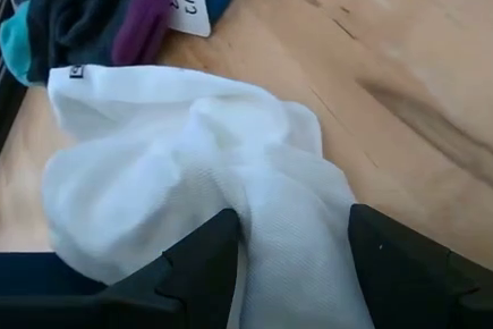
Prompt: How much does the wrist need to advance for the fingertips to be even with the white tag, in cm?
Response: Around 7.7 cm to go.

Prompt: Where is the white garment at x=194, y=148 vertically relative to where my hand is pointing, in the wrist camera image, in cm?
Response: Shift 1.7 cm up to line up.

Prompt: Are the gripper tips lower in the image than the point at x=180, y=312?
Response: No.

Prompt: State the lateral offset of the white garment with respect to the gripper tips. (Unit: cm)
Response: Just about 3.4 cm left.

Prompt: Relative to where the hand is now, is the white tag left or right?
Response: Left, no doubt.

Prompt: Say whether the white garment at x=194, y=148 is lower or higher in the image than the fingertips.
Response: The white garment at x=194, y=148 is higher in the image.

